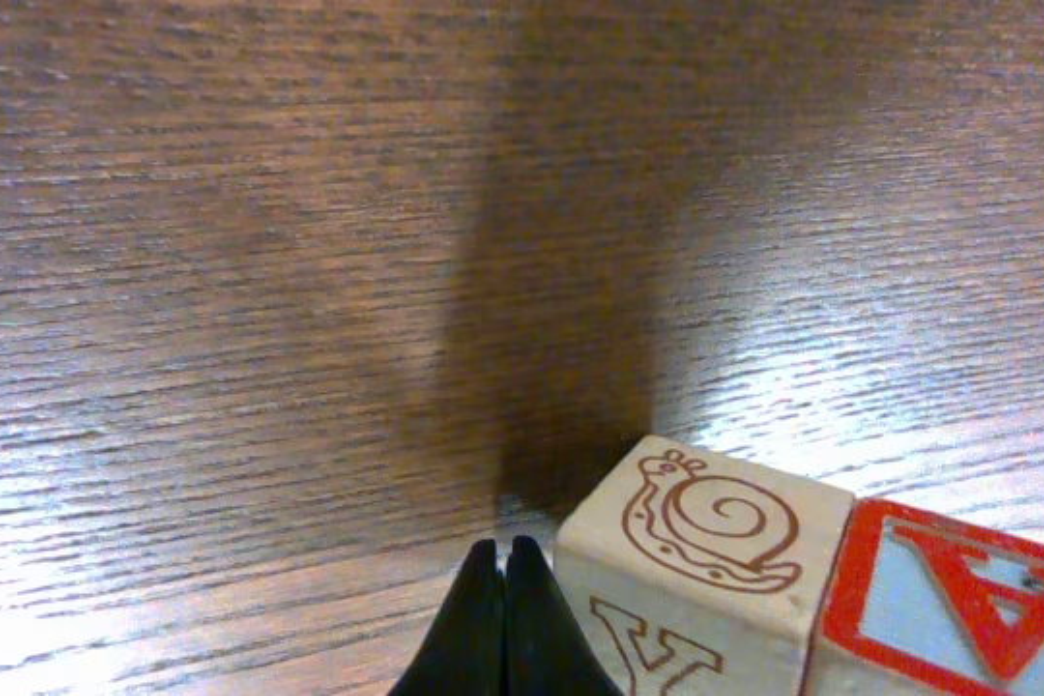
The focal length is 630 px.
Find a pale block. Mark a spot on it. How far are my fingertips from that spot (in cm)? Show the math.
Where the fingertips would meet: pixel (506, 572), depth ≈ 9.5 cm
Pale block: pixel (698, 542), depth ≈ 7.9 cm
Forward = object depth - fingertip depth = 7.9 - 9.5 = -1.6 cm
Right of the fingertips ≈ 2.4 cm
Down from the fingertips ≈ -0.9 cm
Total distance = sqrt(forward^2 + right^2 + down^2) = sqrt((-1.6)^2 + 2.4^2 + (-0.9)^2) = 3.0 cm
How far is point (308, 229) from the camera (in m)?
0.078
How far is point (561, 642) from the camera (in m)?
0.066
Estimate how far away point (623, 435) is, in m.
0.101
